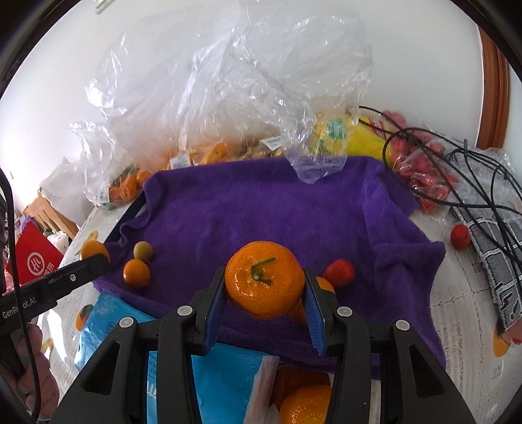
Is the stray red fruit @ x=339, y=274 closer to the camera or farther from it than the blue tissue pack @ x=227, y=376?
farther
If the robot picked up the purple towel @ x=205, y=212, which horizontal direction would it need to carry it to reach the stray red fruit @ x=339, y=274?
right
In the camera view, which way is the stray red fruit @ x=339, y=274 from the blue tissue pack: left or right?
right
Is the purple towel @ x=205, y=212 farther from or closer to the camera than the stray red fruit @ x=339, y=274? State which.
farther
In the displayed image, does the stray red fruit @ x=339, y=274 lie down or up relative to the blue tissue pack?
up
